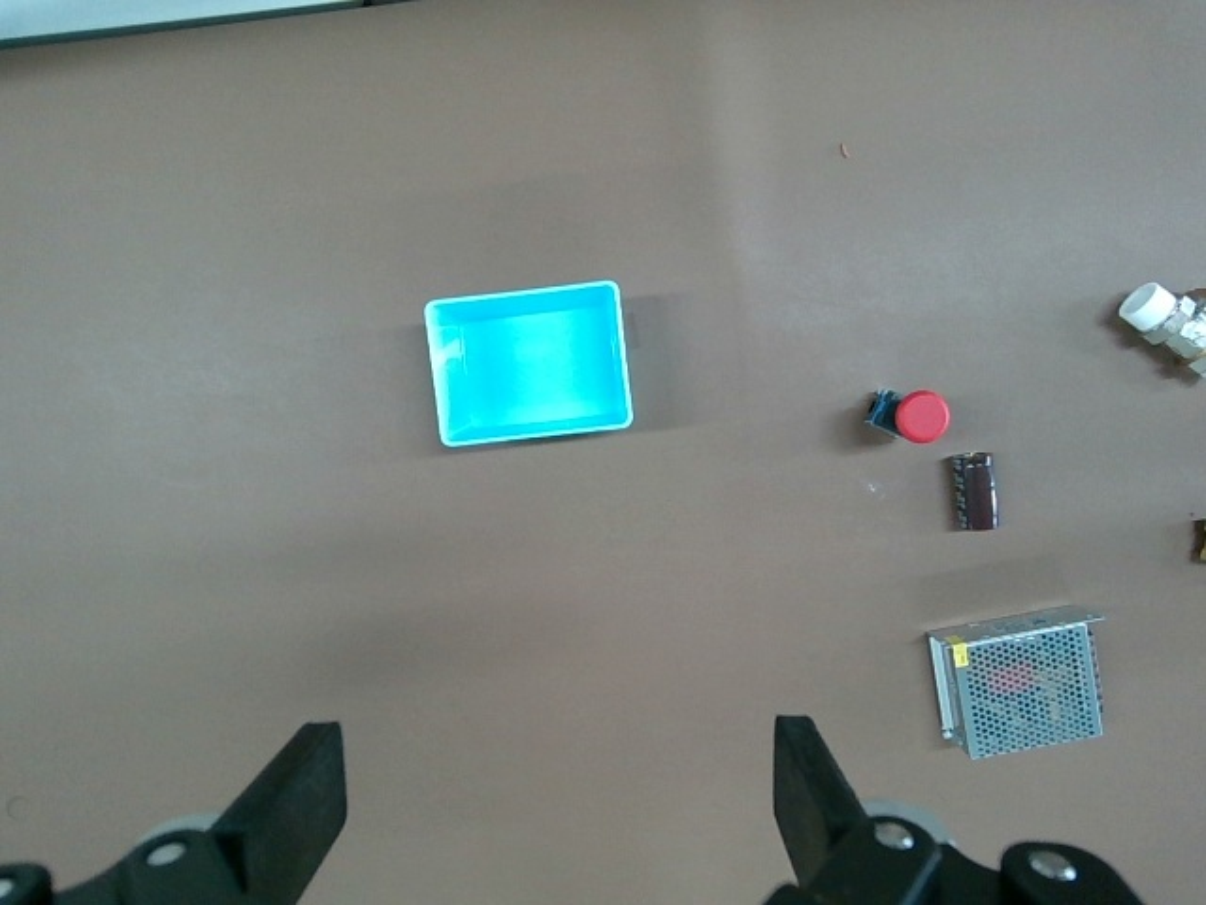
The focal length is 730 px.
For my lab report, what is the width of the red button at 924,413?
3.8 centimeters
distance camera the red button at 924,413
52.4 centimeters
